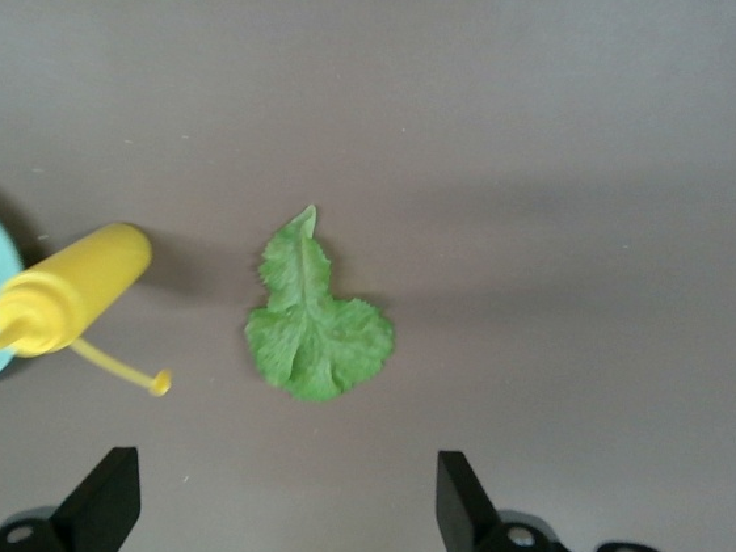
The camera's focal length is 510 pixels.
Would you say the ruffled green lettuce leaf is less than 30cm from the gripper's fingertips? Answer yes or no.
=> Yes.
